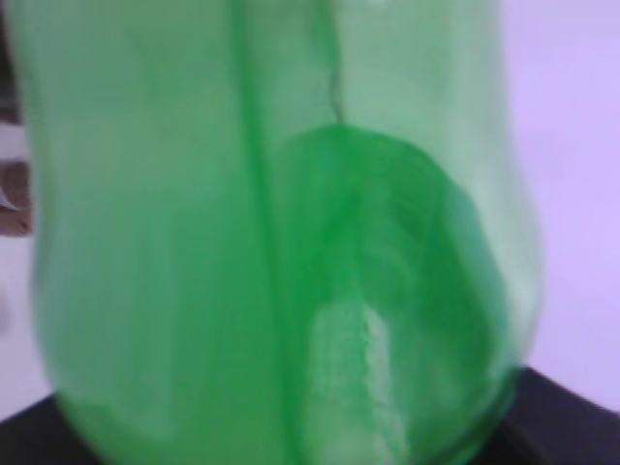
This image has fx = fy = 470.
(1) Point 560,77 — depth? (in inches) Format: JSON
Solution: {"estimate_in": 12.4}
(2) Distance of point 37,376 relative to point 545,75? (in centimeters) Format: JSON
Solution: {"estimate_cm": 37.7}
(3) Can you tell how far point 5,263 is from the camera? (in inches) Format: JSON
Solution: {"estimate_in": 11.0}
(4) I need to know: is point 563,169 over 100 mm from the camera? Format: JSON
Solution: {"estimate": true}
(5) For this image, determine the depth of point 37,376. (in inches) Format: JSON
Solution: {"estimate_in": 11.5}
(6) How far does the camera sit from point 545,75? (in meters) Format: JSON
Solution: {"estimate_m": 0.318}
